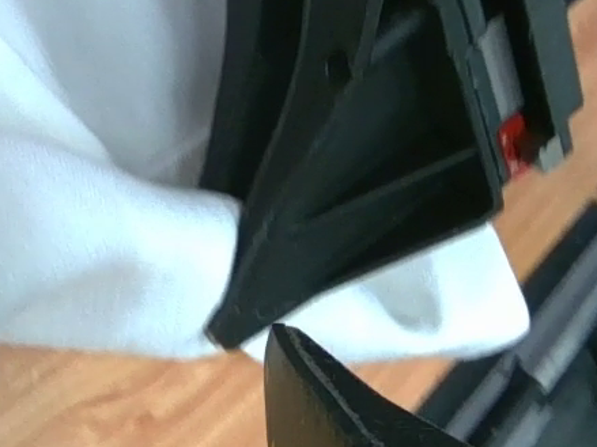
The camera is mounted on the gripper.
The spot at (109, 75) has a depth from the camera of 240 millimetres.
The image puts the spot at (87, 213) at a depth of 190 millimetres.
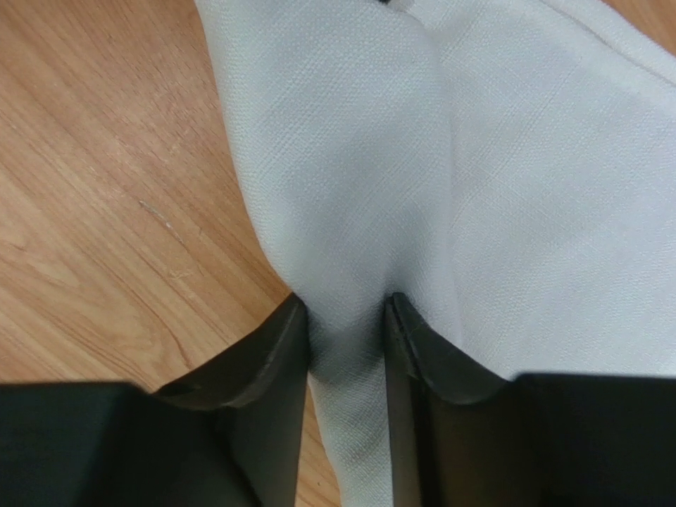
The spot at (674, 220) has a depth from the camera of 166 millimetres.
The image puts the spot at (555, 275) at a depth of 166 millimetres.
